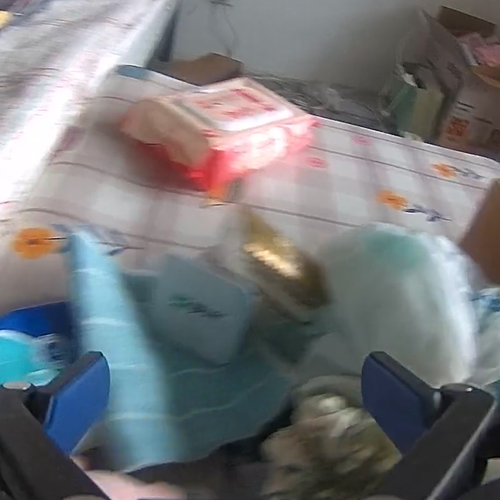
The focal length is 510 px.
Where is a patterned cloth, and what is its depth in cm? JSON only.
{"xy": [333, 438], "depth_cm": 22.2}
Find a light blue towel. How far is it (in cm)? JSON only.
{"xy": [121, 342], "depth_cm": 27.6}
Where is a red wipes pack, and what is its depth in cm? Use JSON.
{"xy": [230, 121], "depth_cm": 49.3}
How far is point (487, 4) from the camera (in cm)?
177.2
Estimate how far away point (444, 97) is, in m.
1.74
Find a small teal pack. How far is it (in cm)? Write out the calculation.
Location: (202, 314)
Endpoints: (155, 289), (247, 330)
Size in the image = √((247 − 155)² + (330 − 289)²) = 101 px
Physical size ≈ 6.4 cm
Distance = focal length × physical size / size in the image = 510 × 6.4 / 101 = 32.3 cm
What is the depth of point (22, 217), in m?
0.39
